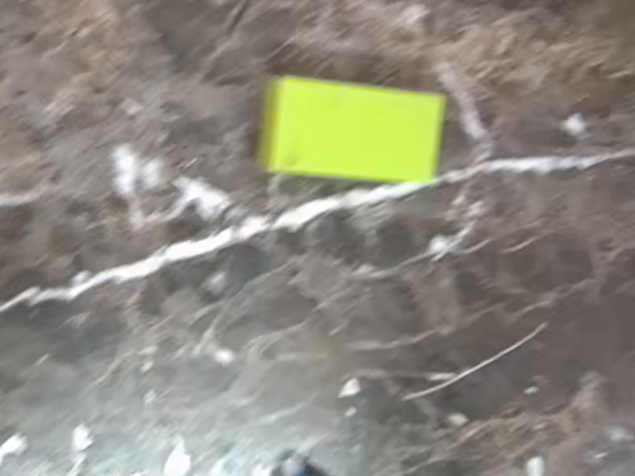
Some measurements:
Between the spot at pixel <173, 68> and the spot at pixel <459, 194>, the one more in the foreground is the spot at pixel <173, 68>.
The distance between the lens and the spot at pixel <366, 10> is 0.231 m.
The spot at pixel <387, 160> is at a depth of 0.228 m.
